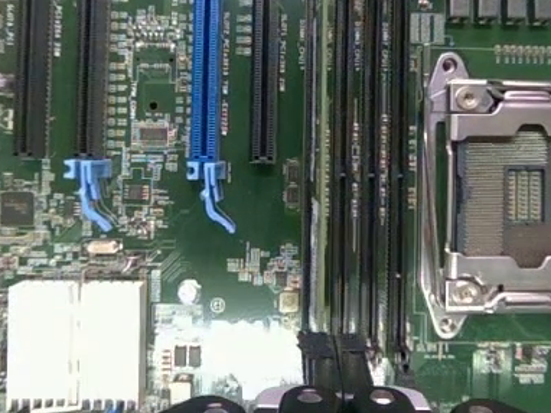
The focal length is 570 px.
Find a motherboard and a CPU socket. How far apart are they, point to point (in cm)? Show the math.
Motherboard: pixel (388, 68), depth: about 20.8 cm
CPU socket: pixel (530, 230), depth: about 20.7 cm
Difference across the image: about 7.8 cm
Depth difference = 20.8 - 20.7 = 0.1 cm
Distance = sqrt(difference across the image^2 + depth difference^2) = sqrt(7.8^2 + 0.1^2) = 7.8 cm
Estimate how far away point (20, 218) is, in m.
0.201
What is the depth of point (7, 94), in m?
0.202
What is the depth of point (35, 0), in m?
0.198
